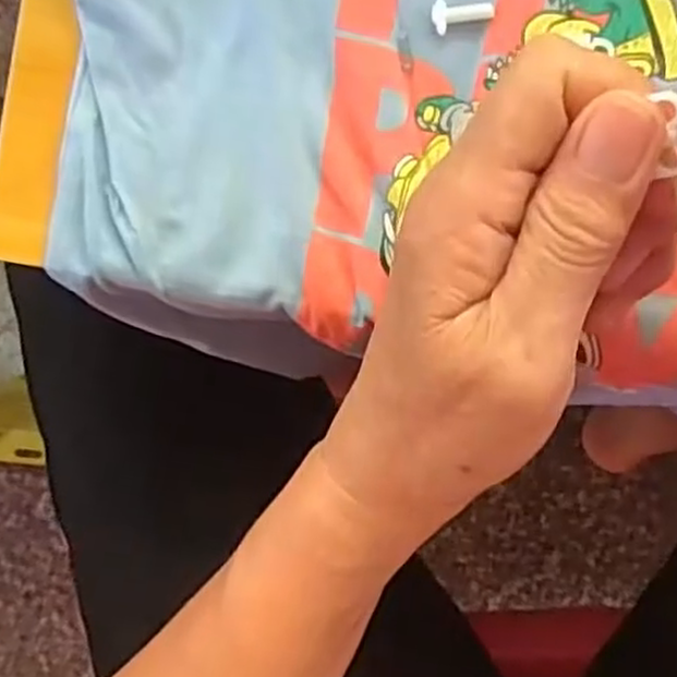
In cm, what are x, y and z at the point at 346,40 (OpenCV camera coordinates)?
(0.3, -9.6, 25.9)

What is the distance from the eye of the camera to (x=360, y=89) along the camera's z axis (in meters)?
0.258

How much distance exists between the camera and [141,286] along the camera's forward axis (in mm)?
272

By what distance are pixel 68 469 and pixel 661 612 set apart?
29.1 centimetres

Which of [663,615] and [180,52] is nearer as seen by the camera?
[180,52]

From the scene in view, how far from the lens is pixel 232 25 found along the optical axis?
26.5cm

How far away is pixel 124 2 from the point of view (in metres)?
0.270

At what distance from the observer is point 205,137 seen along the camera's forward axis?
26.9 centimetres

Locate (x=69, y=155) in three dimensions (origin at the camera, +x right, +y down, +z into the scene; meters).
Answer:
(-0.087, -0.060, 0.272)

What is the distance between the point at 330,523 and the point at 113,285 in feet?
0.367

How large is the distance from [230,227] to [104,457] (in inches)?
6.38

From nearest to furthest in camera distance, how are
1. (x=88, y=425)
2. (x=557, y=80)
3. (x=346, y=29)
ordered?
(x=557, y=80), (x=346, y=29), (x=88, y=425)

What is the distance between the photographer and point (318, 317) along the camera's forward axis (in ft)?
0.872

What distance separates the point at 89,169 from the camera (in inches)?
10.67

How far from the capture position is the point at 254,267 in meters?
0.266

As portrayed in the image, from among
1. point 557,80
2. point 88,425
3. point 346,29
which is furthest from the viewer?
point 88,425

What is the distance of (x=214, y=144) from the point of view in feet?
0.882

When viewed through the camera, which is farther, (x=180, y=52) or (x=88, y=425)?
(x=88, y=425)

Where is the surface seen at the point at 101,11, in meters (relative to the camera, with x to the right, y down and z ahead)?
(-0.077, -0.107, 0.271)

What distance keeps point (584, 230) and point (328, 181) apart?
106mm

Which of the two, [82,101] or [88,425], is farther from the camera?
[88,425]

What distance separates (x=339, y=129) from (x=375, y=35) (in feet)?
0.107

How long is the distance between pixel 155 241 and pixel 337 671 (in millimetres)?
151
